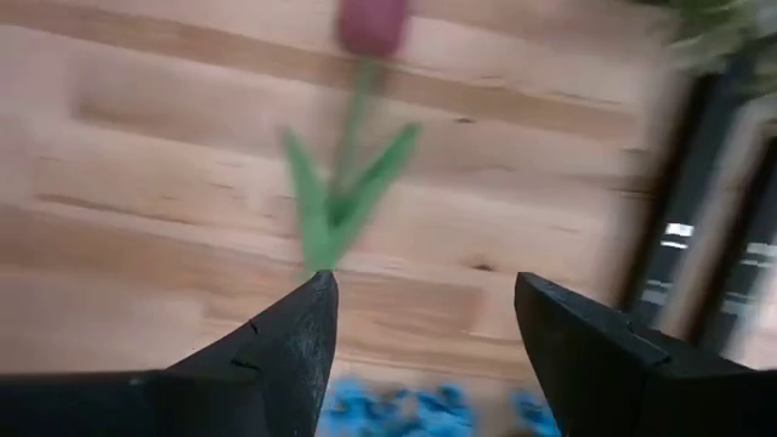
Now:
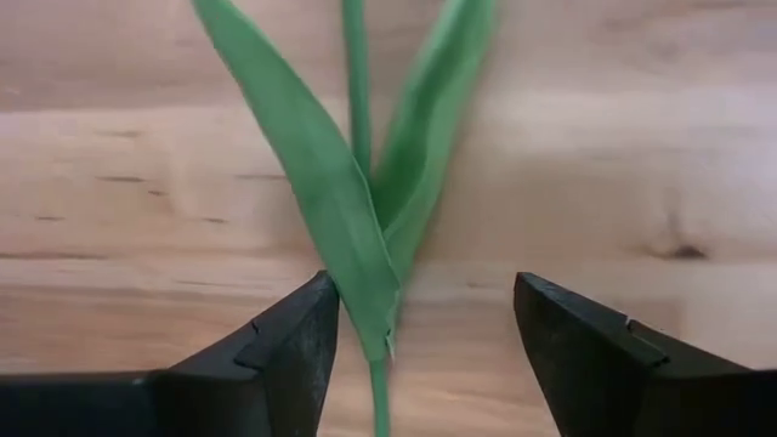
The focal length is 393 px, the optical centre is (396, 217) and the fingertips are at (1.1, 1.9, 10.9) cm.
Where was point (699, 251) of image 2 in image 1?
[489, 268]
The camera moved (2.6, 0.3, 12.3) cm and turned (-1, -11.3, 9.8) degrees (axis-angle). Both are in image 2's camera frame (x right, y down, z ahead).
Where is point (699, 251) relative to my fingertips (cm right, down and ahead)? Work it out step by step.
In image 1: (489, 268)
Lens distortion: small
With the camera's turn undone = (489, 268) rotated by (1, 11.3, -9.8) degrees = (583, 240)
Shift in x = 583 - 699 = -116 px
Pixels from centre = 583 - 396 = 187 px
Depth = (focal length * move right - pixels from centre * move ahead) / shift = (393 * 2.6 - 187 * 12.3) / (-116) = (1021.8 - 2300.1) / (-116) = -1278.3 / (-116) = 11.0 cm
Right of the camera = (x - centre x) * depth / focal length = (699 - 396) * 11.0 / 393 = 8.5 cm
Down from the camera = (y - centre y) * depth / focal length = (251 - 217) * 11.0 / 393 = 1.0 cm
From the fingertips = (right, down, depth) - fingertips = (8.5, 1.0, 11.0) - (1.1, 1.9, 10.9) = (7.4, -0.9, 0.1) cm
Would the fingertips close on that exact spot? no
